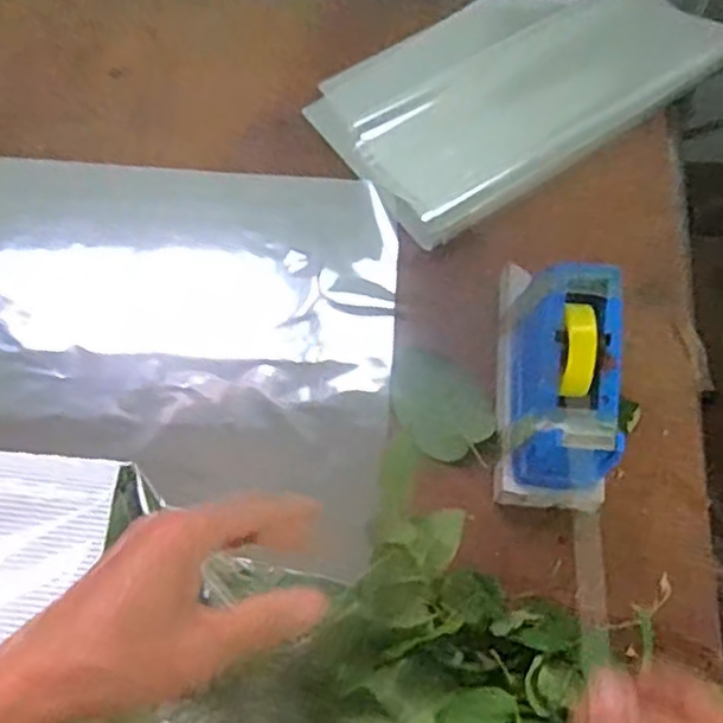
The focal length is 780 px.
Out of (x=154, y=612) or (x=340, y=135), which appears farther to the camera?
(x=340, y=135)

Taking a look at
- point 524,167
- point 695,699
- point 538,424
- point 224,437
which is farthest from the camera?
point 524,167

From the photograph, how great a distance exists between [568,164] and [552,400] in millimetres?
247

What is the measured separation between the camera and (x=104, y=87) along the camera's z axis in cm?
68.8

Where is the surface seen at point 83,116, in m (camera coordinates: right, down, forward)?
(-0.244, -0.215, 0.692)

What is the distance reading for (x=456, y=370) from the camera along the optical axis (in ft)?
1.927

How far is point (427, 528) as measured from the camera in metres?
0.470

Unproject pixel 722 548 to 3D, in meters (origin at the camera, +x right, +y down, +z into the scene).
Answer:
(0.427, 0.221, 0.921)

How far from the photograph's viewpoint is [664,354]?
0.587m

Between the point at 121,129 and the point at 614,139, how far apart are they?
0.427 meters

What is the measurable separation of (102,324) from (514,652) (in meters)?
0.418

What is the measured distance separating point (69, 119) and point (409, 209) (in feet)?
1.040

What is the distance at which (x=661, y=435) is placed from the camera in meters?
0.565

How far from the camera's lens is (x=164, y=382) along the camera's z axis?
58.0 centimetres

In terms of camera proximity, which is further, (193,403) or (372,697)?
(193,403)

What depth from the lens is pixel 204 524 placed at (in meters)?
0.338

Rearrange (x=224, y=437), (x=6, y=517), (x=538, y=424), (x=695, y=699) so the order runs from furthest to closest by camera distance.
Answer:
(x=224, y=437), (x=538, y=424), (x=6, y=517), (x=695, y=699)

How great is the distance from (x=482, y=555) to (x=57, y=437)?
32.4 centimetres

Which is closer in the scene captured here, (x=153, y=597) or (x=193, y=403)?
(x=153, y=597)

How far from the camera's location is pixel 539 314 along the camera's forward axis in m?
0.507

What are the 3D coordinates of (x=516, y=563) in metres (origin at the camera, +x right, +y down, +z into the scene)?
(0.108, 0.141, 0.544)

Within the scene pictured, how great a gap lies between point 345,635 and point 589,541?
0.643 ft

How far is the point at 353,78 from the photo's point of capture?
67.0 centimetres
